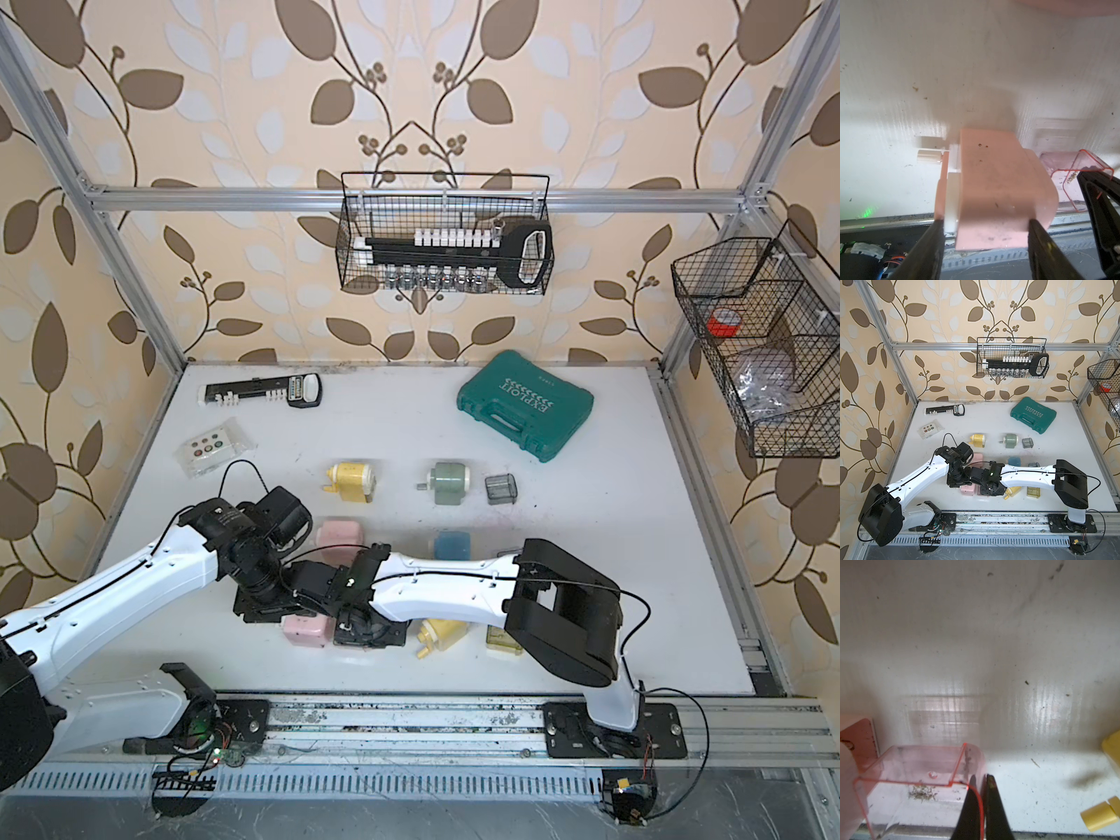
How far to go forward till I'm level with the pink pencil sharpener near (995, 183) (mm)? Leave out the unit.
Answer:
8
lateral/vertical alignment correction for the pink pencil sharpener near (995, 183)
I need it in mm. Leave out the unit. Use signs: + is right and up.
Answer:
(+6, +25)
